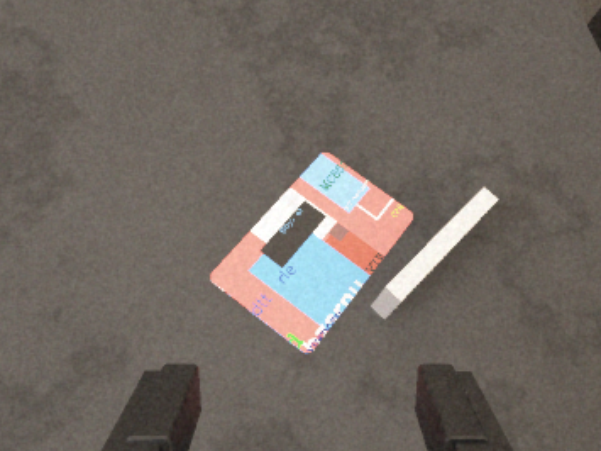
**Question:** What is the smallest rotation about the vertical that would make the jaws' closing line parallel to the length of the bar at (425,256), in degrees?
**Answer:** 46

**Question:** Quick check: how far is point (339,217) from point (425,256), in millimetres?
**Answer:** 48

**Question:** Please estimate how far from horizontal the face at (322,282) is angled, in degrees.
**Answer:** 0

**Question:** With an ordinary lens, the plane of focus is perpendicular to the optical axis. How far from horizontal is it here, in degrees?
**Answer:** 27

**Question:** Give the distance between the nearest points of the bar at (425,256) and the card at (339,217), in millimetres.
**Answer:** 8

